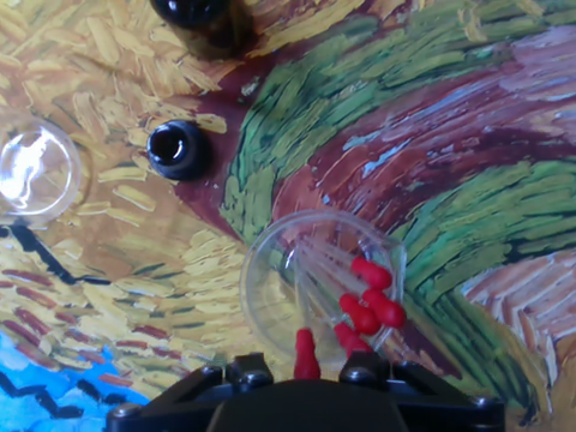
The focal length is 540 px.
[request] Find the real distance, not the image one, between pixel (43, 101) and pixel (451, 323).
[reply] 340 mm
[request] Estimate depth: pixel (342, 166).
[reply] 391 mm
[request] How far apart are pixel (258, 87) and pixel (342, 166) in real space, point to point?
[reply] 85 mm
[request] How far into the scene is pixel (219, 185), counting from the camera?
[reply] 399 mm
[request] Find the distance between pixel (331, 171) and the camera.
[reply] 392 mm
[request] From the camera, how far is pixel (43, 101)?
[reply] 414 mm
